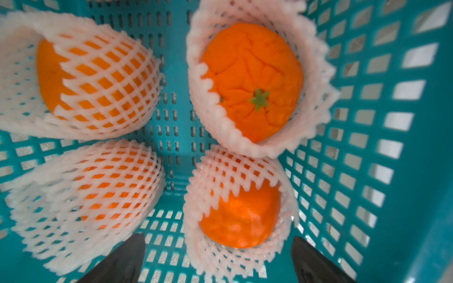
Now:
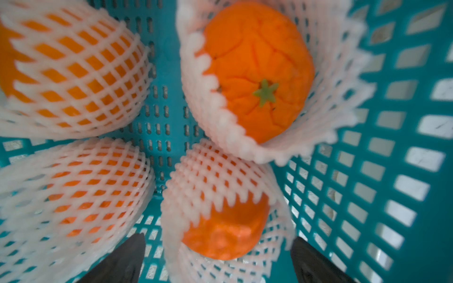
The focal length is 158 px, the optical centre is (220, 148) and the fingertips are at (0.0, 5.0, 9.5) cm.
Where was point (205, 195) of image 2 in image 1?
[214, 191]
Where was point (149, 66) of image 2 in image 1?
[160, 76]
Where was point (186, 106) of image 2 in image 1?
[193, 110]
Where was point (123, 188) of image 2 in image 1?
[138, 182]
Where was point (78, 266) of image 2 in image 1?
[102, 246]
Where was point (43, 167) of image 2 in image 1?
[75, 163]
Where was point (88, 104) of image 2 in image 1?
[112, 110]
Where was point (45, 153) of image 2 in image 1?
[75, 152]
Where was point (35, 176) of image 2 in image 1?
[70, 169]
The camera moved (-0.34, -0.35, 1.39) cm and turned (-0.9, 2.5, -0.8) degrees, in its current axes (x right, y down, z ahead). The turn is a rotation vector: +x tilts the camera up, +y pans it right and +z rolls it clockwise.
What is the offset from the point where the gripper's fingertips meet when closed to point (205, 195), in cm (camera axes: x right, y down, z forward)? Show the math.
In image 1: (214, 191)
Lens distortion: small
Corrected for the turn = (214, 191) rotated by (0.9, -2.5, 0.8) degrees = (207, 188)
Parallax in y = 188 - 195 = -7 px, too small to triangulate
Depth: about 8.5 cm
Right of the camera: about -0.8 cm
Down from the camera: about 2.3 cm
From the fingertips = (right, down, depth) - fingertips = (-0.8, 2.3, 8.5) - (0.0, 5.0, 9.5) = (-0.8, -2.7, -1.0) cm
Would the fingertips close on that exact spot? no
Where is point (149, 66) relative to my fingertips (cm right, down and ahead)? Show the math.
In image 1: (160, 76)
Lens distortion: small
Corrected for the turn = (160, 76) rotated by (0.9, -2.5, 0.8) degrees = (153, 71)
Parallax in y = 71 - 66 = 5 px, too small to triangulate
Depth: about 12.1 cm
Right of the camera: about -5.4 cm
Down from the camera: about -5.9 cm
From the fingertips = (right, down, depth) - fingertips = (-5.4, -5.9, 12.1) - (0.0, 5.0, 9.5) = (-5.4, -10.9, 2.6) cm
Would the fingertips close on that exact spot? no
